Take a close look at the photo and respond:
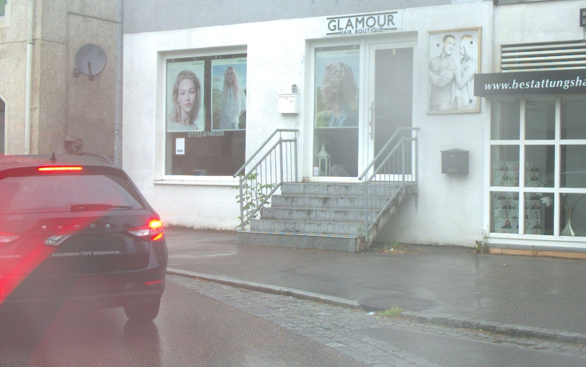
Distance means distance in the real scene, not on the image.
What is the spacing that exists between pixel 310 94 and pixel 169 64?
333 centimetres

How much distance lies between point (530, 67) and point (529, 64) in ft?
1.90

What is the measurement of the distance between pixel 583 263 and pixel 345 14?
18.8 feet

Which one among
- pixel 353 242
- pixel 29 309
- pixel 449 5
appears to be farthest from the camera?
pixel 449 5

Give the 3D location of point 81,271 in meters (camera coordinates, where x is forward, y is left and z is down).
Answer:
(8.13, 1.62, 0.67)

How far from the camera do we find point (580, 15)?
15023mm

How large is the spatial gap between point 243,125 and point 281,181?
1.45 meters

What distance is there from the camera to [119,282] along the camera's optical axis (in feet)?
26.9

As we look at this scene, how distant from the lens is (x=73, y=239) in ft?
26.7

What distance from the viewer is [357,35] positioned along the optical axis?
1719cm

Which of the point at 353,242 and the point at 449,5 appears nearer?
the point at 353,242

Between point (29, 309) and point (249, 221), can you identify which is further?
point (249, 221)

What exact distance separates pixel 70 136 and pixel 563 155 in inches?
449

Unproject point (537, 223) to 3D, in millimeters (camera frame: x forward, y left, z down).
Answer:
(15440, -3557, 580)

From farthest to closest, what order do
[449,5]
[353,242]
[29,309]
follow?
[449,5] > [353,242] > [29,309]

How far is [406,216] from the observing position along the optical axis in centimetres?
1650

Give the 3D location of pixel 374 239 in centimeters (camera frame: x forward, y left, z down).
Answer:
(1516, -116, 79)

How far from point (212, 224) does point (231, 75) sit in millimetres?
2657

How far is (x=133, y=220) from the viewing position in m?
8.30

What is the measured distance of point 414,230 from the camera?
16.5 m

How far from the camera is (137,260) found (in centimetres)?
839

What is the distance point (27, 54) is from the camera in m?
22.2
